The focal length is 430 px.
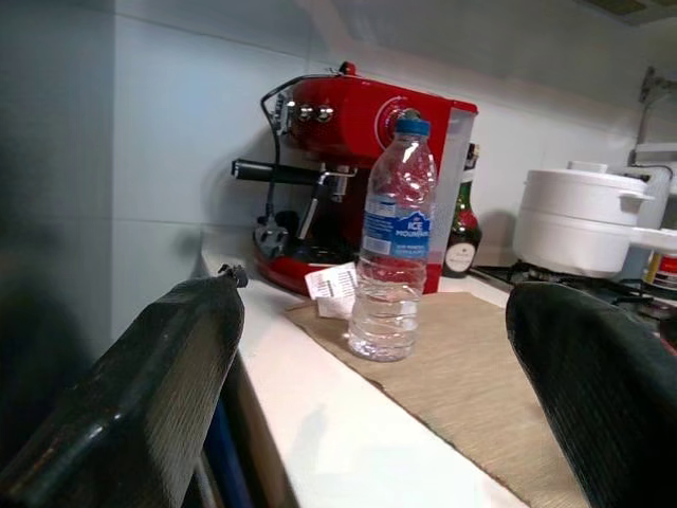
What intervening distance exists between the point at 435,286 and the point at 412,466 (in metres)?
0.40

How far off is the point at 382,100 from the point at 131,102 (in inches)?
14.61

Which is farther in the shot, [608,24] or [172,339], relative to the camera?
[608,24]

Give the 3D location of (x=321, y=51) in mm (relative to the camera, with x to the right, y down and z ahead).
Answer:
(-36, -345, 719)

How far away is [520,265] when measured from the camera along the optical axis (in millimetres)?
809

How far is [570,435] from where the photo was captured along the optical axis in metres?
0.08

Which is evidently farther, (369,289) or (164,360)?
(369,289)

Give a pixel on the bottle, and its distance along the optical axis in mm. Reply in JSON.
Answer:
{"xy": [395, 255], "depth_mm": 369}

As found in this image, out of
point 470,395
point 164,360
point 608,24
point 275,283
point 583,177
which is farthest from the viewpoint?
point 608,24

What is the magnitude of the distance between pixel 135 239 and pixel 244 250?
0.557 feet

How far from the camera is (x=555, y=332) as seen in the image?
0.08 m

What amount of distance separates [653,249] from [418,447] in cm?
67.3

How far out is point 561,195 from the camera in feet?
2.39

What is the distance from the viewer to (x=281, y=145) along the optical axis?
64.8 centimetres

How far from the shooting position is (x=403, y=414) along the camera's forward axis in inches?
12.50

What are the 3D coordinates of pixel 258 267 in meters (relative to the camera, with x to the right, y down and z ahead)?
(-0.120, 0.017, 0.617)

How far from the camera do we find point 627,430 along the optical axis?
62mm

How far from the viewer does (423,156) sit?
366 mm
